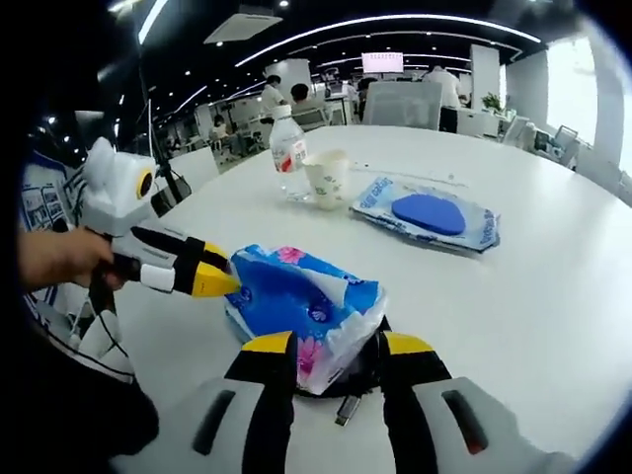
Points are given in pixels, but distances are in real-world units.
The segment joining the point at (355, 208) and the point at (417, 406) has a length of 11.0 in.
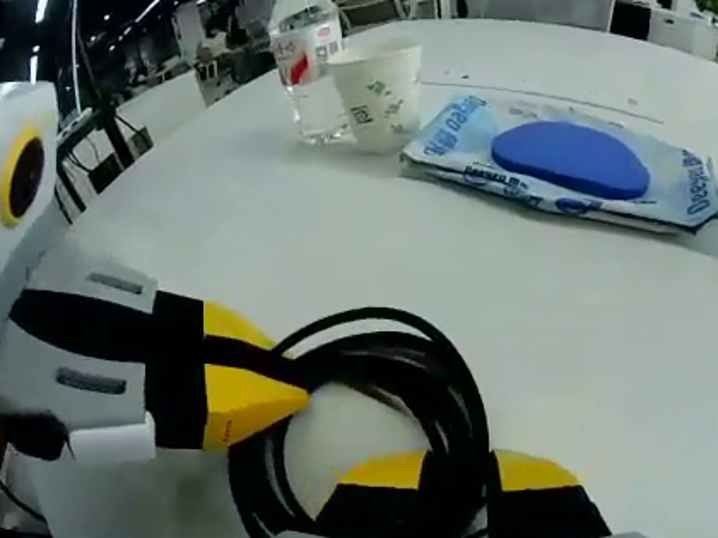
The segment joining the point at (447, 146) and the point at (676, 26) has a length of 111.7 in.
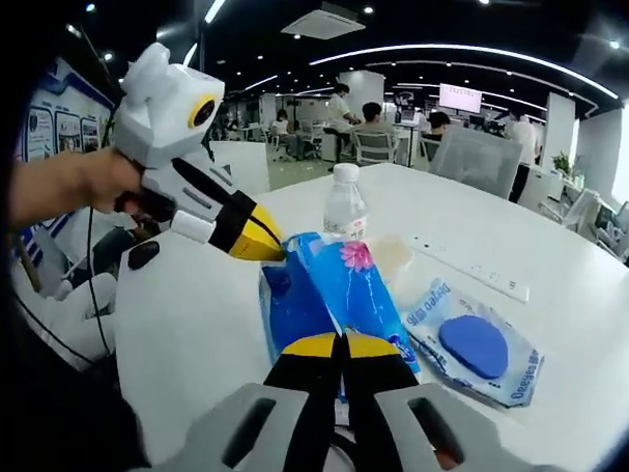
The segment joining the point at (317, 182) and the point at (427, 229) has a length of 17.6 in.
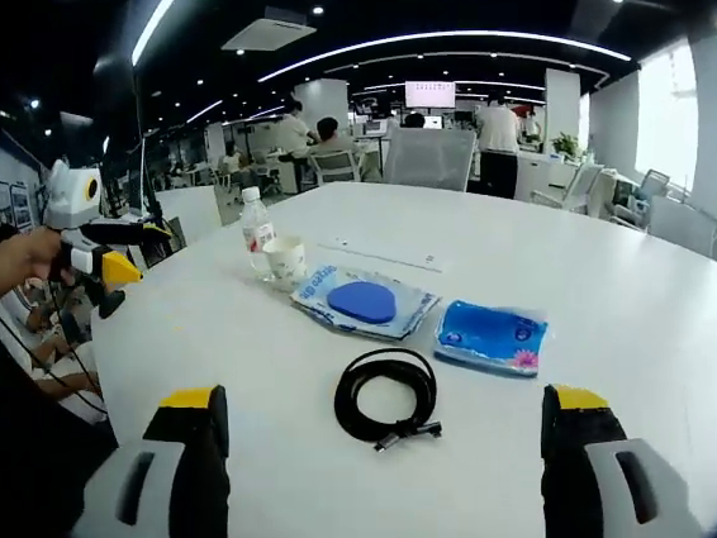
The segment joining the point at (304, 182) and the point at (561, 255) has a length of 151.1 in.
